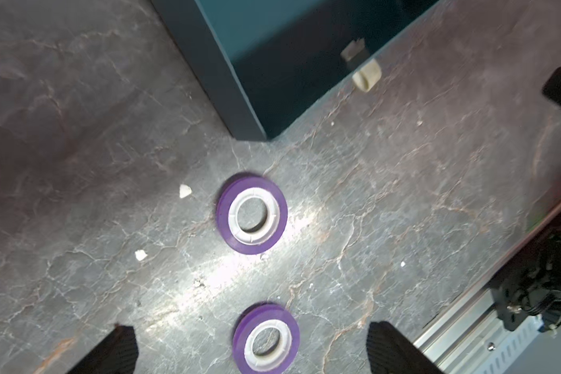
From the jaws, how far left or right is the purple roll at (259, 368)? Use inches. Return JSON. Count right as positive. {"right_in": 0.2}
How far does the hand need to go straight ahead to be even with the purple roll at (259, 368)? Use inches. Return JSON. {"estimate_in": 2.5}
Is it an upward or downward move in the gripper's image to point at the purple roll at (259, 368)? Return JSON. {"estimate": "down"}
